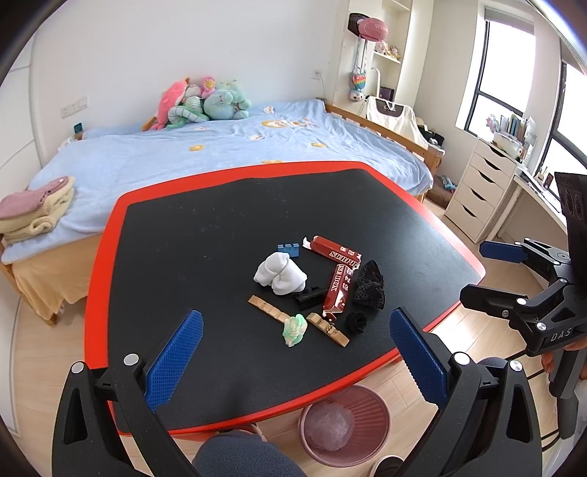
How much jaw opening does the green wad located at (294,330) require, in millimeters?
30 millimeters
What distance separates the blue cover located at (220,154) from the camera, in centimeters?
75.3 centimeters
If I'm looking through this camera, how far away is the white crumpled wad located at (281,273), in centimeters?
27.7 centimeters
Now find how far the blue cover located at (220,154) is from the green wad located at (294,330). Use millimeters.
731 millimeters
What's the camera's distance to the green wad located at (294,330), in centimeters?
24.1 centimeters
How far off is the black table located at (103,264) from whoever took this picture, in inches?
11.0 inches
